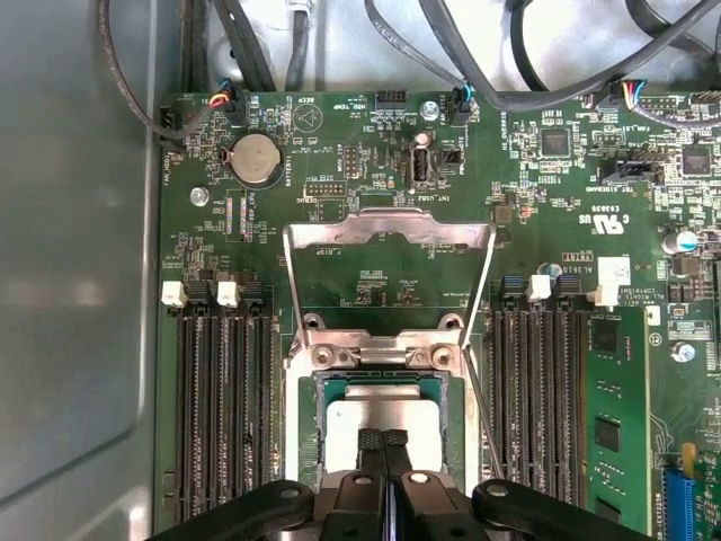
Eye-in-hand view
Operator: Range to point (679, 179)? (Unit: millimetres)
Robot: 182 mm
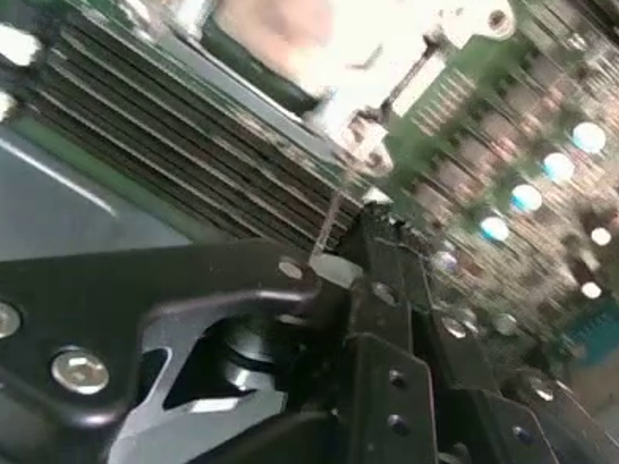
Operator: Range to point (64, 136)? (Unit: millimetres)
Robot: 208 mm
